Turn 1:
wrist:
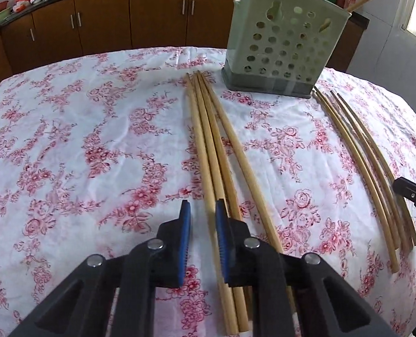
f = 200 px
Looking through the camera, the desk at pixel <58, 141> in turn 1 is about 15.4 cm away.
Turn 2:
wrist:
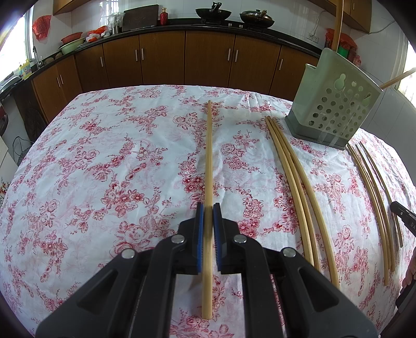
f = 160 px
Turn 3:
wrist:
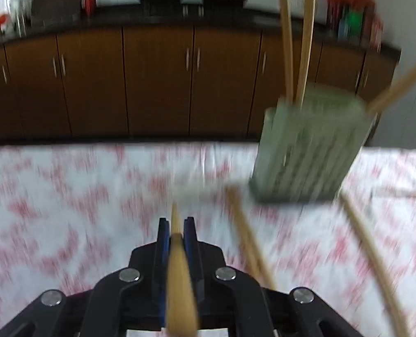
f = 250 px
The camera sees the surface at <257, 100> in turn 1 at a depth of 22.2 cm.
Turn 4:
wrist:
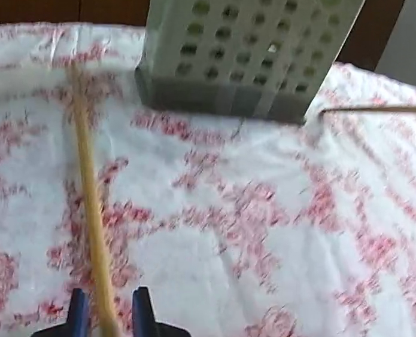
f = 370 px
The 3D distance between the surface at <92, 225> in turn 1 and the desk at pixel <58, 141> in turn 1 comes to 10.0 cm.
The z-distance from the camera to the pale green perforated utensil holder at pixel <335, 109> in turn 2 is 15.8 cm.
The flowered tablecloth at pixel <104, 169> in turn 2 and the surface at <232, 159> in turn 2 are 14.0 cm apart.
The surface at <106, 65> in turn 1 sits 24.0 cm from the camera.
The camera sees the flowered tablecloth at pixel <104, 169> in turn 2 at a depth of 14.6 cm.
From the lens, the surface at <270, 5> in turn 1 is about 13.6 cm away.
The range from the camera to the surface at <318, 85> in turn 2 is 14.2 cm.
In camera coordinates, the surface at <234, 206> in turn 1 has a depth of 13.7 cm.
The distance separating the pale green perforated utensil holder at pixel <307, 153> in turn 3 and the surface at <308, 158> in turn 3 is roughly 0.9 cm.
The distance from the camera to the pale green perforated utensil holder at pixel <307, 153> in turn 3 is 27.5 cm.
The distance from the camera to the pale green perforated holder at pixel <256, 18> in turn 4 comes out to 20.7 cm.
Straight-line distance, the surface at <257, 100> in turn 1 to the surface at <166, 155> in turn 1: 13.2 cm.
